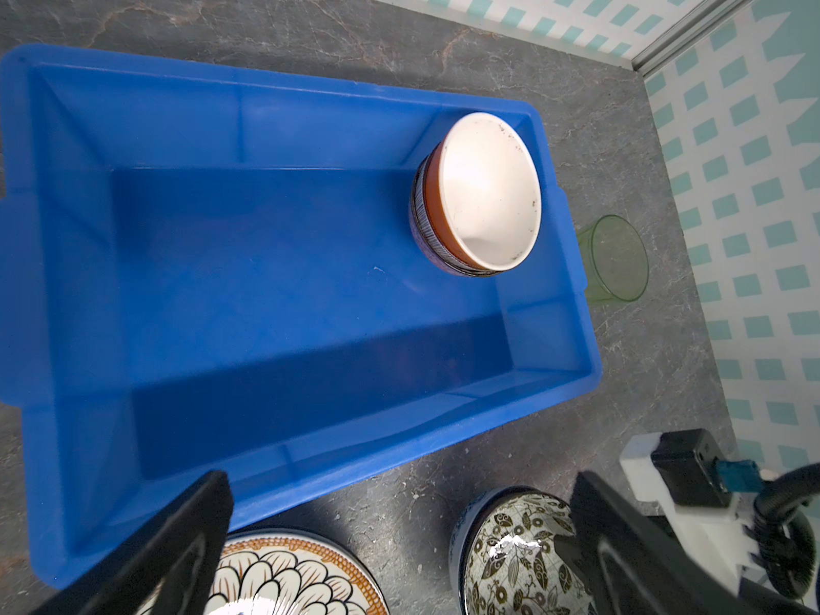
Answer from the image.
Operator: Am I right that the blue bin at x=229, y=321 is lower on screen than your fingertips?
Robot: No.
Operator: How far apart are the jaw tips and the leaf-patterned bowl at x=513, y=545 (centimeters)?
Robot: Looks like 22.7 cm.
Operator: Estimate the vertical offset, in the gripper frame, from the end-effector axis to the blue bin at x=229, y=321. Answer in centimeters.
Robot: The TCP, moving up or down in the gripper's own frame to center on the blue bin at x=229, y=321, needs to go 5.0 cm down.
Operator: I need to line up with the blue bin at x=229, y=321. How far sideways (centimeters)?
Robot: Should be 13.0 cm to the left.
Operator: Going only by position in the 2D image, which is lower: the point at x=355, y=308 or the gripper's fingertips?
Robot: The gripper's fingertips are lower in the 2D image.
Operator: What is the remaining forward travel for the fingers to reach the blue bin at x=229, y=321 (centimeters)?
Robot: Around 17.4 cm to go.
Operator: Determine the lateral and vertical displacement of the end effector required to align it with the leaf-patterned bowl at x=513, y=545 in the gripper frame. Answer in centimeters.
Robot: The gripper should go 8.9 cm to the right and 18.8 cm down.
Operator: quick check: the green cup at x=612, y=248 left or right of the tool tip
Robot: Right!
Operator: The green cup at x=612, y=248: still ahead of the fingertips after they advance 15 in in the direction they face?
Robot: No.
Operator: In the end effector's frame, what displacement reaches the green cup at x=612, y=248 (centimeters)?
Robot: Using the gripper's own axes, the move from the fingertips to the green cup at x=612, y=248 is 21.2 cm to the right, 2.4 cm down and 25.6 cm forward.
